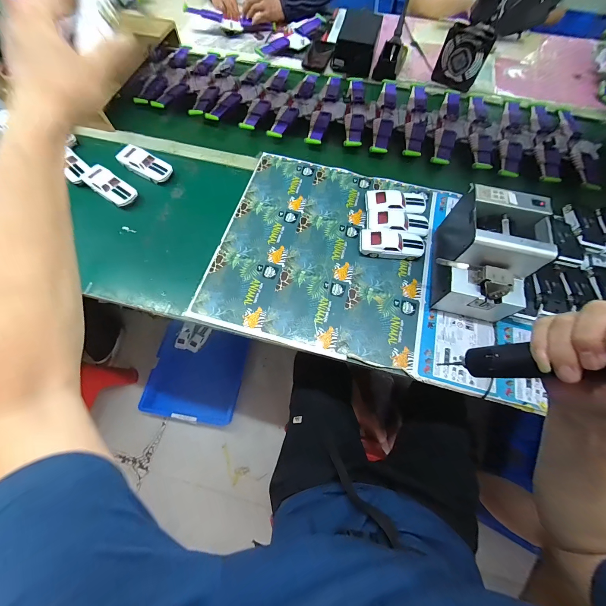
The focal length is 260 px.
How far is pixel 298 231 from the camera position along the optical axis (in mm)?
578

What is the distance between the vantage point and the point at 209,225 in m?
0.583

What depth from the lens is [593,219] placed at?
0.574 m

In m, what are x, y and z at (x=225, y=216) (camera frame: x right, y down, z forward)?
(-0.175, -0.196, 0.593)

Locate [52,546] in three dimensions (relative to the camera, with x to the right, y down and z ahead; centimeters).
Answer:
(-13.8, 13.4, 14.4)

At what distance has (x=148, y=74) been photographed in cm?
74.5

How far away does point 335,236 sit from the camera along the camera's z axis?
1.886 ft

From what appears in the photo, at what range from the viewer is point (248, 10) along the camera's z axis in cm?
88.0

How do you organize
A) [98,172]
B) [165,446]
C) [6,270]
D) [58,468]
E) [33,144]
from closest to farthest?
[58,468], [6,270], [33,144], [98,172], [165,446]

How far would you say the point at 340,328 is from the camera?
19.41 inches

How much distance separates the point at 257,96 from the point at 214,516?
1405 millimetres

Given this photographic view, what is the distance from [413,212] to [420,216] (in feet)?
0.061

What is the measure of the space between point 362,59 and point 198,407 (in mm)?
1389

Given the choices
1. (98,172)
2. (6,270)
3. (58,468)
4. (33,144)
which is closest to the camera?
(58,468)

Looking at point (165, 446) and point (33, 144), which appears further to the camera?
point (165, 446)

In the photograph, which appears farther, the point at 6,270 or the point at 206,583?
the point at 6,270

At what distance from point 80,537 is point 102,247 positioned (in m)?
0.557

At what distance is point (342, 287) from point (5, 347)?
17.79 inches

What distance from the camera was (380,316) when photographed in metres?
0.504

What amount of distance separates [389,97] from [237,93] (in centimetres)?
43.0

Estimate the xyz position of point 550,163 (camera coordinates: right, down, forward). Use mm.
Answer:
(630, -354, 665)

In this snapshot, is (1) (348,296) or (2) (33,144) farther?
(1) (348,296)

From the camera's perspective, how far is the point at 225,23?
878 mm
